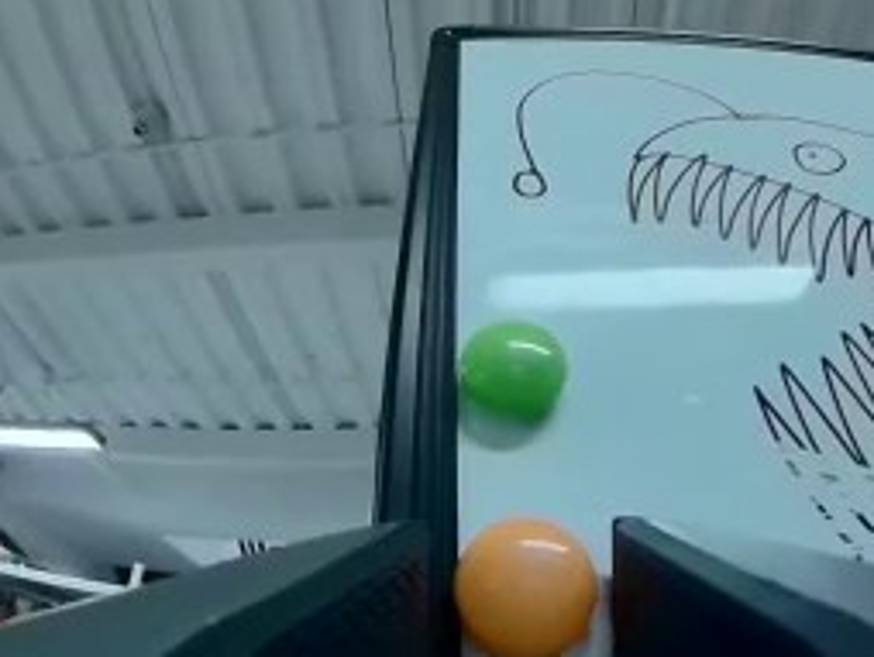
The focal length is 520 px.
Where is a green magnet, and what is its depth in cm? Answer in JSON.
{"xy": [510, 376], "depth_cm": 13.7}
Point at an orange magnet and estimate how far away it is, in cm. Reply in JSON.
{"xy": [524, 586], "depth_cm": 10.8}
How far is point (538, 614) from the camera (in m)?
0.10
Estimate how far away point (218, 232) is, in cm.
181.7
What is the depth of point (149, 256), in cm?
175.8
